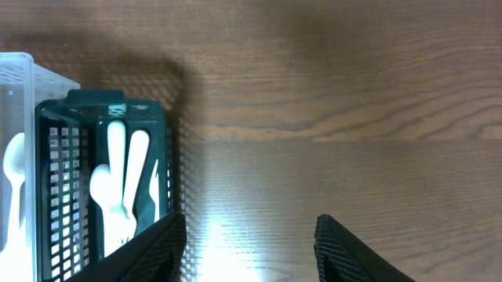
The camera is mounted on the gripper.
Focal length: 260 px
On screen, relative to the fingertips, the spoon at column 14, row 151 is higher.
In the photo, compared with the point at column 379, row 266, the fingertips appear higher.
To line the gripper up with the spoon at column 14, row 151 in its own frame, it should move 29.9cm left and 7.5cm down.
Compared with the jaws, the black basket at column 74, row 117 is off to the left.
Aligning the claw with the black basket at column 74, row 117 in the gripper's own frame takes 19.3cm left and 2.2cm down.
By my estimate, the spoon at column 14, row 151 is 32.1cm from the camera.
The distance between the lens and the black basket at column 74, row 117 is 27.8cm.
